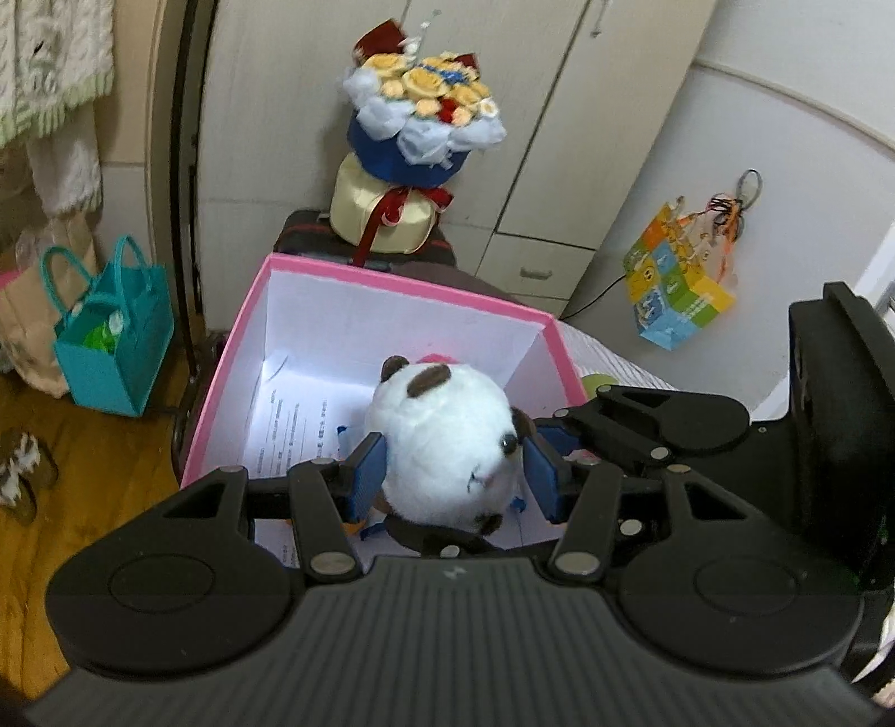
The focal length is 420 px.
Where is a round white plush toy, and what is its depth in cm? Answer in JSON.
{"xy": [446, 423], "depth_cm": 14.8}
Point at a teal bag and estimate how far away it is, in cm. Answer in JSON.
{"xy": [116, 382], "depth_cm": 59.2}
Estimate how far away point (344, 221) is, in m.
0.70
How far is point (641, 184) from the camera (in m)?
1.01
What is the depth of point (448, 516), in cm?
14.3
